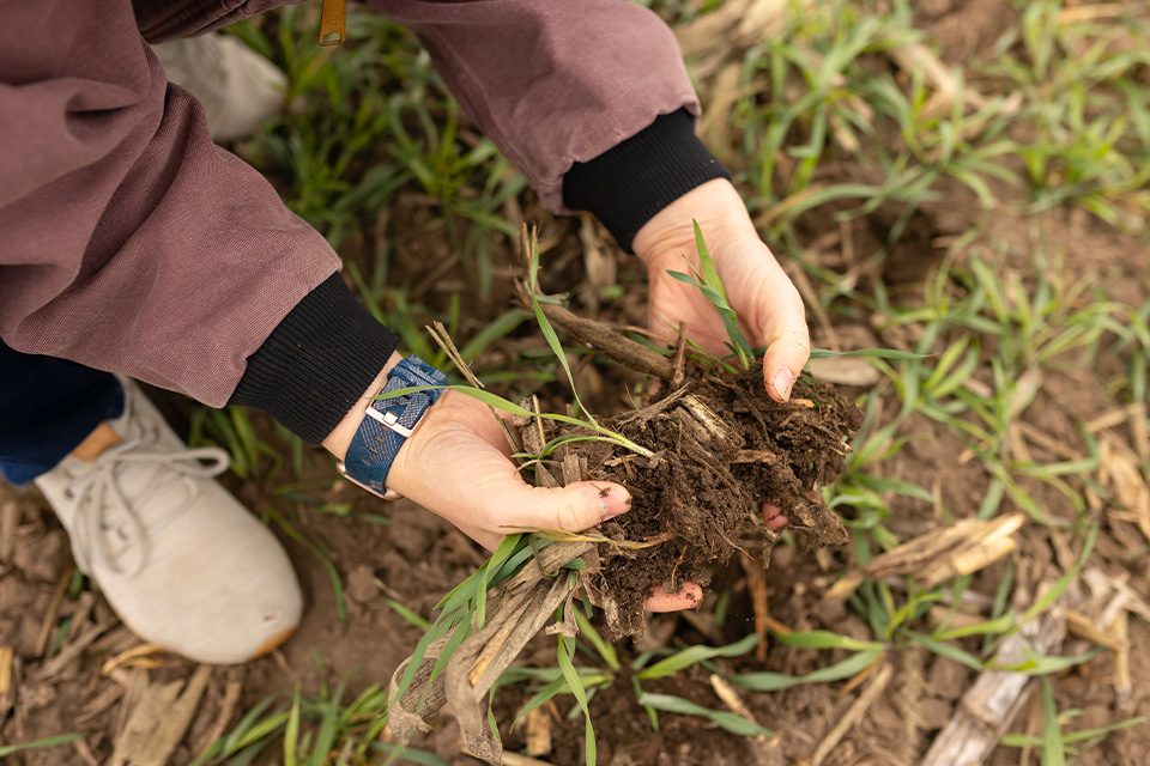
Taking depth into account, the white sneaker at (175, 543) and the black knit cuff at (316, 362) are 22.2 centimeters apart.
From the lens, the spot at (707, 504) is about 39.1 centimeters away.
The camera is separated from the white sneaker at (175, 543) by 53.6 centimeters.
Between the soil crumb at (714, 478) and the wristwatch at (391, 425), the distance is 15.4 centimeters.
